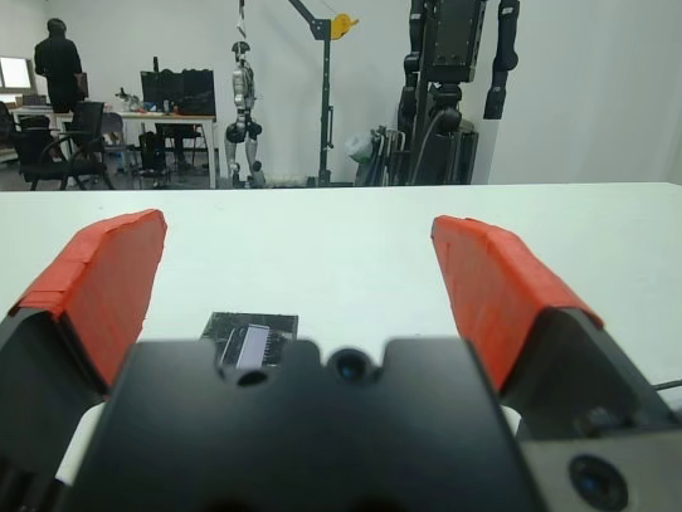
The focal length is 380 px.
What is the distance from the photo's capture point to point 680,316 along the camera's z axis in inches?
12.42

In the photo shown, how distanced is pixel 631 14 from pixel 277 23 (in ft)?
7.79

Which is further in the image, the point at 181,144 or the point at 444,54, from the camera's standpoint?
the point at 181,144

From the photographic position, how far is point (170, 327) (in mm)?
249

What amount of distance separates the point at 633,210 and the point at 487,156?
262.6 cm

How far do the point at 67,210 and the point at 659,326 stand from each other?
0.64 meters

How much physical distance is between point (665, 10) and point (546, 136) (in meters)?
1.04

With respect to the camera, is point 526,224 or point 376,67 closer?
point 526,224

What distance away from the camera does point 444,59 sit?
1739 mm

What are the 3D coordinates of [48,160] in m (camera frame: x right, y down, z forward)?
(-2.017, -0.663, 2.413)

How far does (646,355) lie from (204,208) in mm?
483

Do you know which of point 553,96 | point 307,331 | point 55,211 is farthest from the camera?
point 553,96

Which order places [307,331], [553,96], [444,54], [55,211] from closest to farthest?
[307,331] → [55,211] → [444,54] → [553,96]

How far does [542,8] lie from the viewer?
101.05 inches

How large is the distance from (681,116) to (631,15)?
2.814 ft

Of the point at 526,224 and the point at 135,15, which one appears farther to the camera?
the point at 135,15

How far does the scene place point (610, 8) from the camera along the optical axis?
2.60m

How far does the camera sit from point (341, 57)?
9.484ft

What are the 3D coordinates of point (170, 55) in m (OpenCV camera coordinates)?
(-1.592, -1.875, 3.396)

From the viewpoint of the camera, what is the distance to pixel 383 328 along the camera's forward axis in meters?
0.27

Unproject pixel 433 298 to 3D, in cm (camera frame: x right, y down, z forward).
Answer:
(7.4, 3.4, 31.4)

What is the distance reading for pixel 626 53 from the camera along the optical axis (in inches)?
107.38

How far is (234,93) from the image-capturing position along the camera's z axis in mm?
2680
